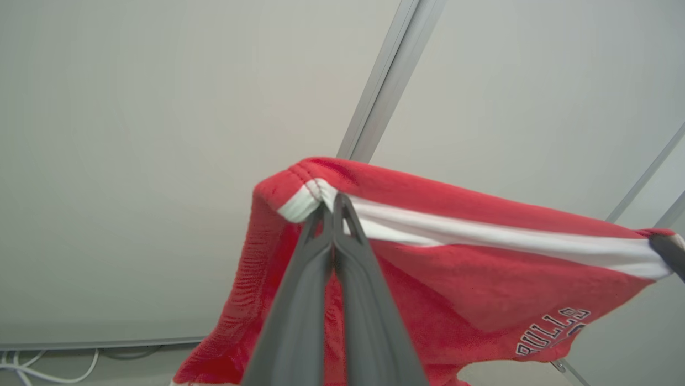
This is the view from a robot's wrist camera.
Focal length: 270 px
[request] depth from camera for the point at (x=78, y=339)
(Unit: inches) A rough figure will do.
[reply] 19
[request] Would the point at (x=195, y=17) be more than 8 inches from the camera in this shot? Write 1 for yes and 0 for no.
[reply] 1
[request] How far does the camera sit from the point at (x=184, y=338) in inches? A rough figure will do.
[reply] 22
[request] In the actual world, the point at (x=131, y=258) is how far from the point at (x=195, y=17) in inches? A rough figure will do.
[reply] 16
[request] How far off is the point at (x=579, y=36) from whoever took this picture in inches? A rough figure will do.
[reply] 19
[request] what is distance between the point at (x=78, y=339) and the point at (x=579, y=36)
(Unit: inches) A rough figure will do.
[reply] 44
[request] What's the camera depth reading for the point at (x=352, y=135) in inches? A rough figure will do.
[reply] 18
